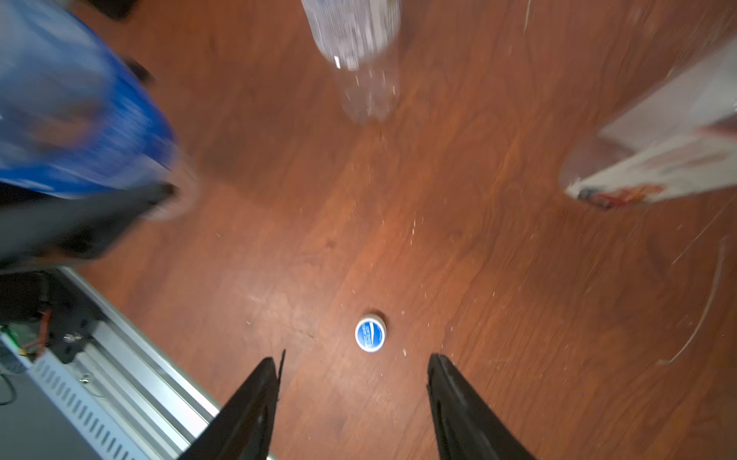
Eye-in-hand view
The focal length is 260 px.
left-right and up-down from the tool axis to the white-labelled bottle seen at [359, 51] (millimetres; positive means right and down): 1, -109
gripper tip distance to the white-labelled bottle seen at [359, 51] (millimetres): 187
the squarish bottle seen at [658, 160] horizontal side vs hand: right
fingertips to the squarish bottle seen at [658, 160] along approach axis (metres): 0.10
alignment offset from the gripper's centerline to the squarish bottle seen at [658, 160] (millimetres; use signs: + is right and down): 182, -51
